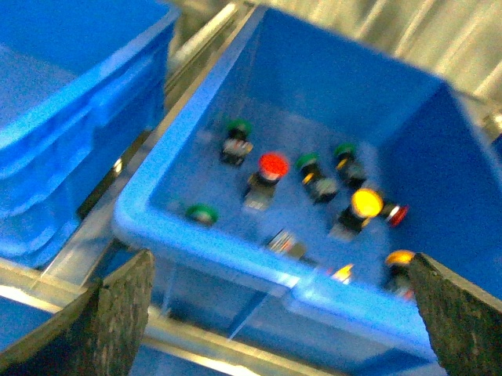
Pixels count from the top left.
**Question:** What distance lies between the yellow button located at [366, 201] and the tips of the gripper (cm)? Round it.
**Answer:** Approx. 33 centimeters.

**Question:** How far apart are the jaw tips and the blue box located at [253, 305] (cm)? Round it.
**Answer:** Approx. 14 centimeters.

